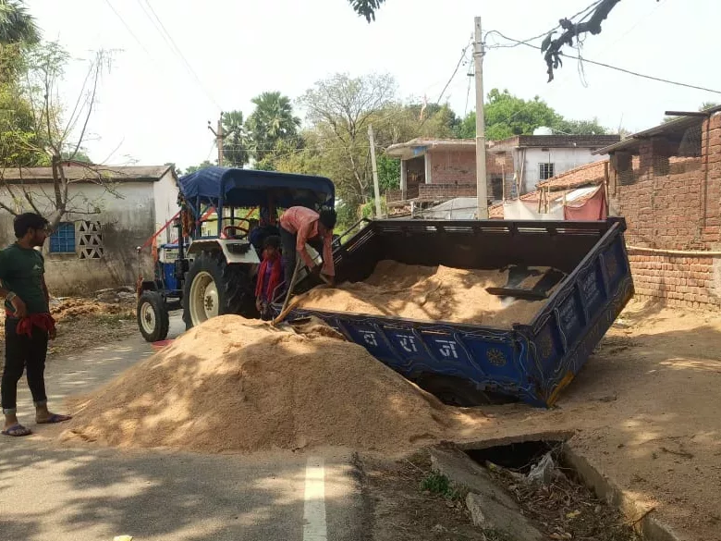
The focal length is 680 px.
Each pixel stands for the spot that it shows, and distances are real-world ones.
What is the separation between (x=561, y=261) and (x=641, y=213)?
13.9 feet

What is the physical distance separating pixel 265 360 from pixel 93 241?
14.3m

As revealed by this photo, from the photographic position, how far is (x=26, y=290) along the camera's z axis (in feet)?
18.5

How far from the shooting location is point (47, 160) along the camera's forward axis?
1621 centimetres

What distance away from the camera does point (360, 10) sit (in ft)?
19.2

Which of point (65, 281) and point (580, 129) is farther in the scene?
point (580, 129)

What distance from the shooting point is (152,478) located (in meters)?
4.33

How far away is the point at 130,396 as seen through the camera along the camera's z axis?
5.74 meters

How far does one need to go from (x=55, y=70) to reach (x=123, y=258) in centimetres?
557

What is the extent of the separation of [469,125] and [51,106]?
4727cm

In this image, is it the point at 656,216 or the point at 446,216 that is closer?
the point at 656,216

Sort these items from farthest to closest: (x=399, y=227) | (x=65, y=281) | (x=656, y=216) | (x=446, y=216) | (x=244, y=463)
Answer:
1. (x=446, y=216)
2. (x=65, y=281)
3. (x=656, y=216)
4. (x=399, y=227)
5. (x=244, y=463)

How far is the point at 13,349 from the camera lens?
18.4ft

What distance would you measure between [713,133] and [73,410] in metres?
8.17

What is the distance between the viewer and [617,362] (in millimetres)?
6940

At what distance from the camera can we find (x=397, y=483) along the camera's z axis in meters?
4.27

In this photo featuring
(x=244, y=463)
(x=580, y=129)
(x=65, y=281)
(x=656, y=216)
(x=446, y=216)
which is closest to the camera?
(x=244, y=463)

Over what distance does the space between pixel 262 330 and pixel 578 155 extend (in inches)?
1260

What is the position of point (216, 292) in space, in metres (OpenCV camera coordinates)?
(-1.87, 0.29, 9.03)

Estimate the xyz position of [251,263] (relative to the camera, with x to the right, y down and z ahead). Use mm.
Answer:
(-1359, -93, 8646)

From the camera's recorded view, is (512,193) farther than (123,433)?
Yes

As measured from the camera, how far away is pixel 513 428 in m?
5.14

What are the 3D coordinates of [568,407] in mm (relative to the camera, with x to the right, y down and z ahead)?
(1711, 1123, 5554)
